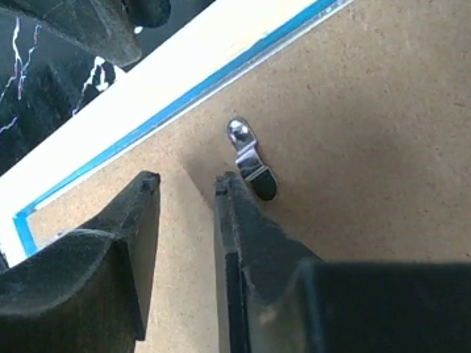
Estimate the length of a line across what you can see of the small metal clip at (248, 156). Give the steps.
Actual size ~ 2.3 cm
Opposite edges: (231, 119), (269, 199)
Size in the image = sqrt((269 - 231)**2 + (199 - 119)**2) = 89 px
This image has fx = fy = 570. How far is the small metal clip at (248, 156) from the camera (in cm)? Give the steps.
Distance from the camera = focal length * actual size / size in the image = 570 * 2.3 / 89 = 14.7 cm
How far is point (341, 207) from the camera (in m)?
0.134
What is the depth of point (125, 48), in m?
0.150
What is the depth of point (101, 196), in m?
0.192
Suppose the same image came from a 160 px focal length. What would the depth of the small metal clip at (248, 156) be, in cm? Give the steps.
Distance from the camera = focal length * actual size / size in the image = 160 * 2.3 / 89 = 4.1 cm
